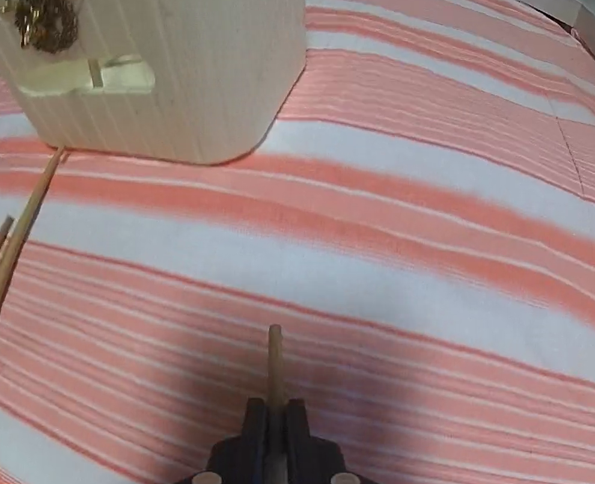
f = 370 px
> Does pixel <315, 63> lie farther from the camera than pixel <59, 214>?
yes
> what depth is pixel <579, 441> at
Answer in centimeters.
approx. 10.7 cm
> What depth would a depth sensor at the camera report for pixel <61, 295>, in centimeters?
approx. 14.2 cm
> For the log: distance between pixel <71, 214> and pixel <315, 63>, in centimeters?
approx. 17.4 cm
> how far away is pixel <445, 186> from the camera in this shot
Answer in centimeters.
approx. 17.1 cm
